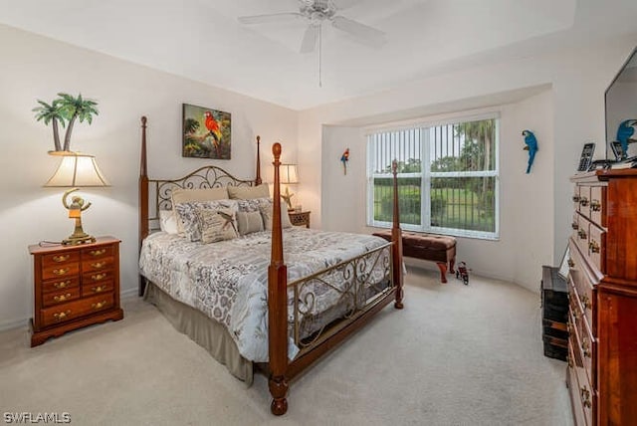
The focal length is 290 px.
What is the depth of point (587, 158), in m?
2.779
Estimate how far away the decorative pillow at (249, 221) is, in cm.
322.9
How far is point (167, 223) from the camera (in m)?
3.219
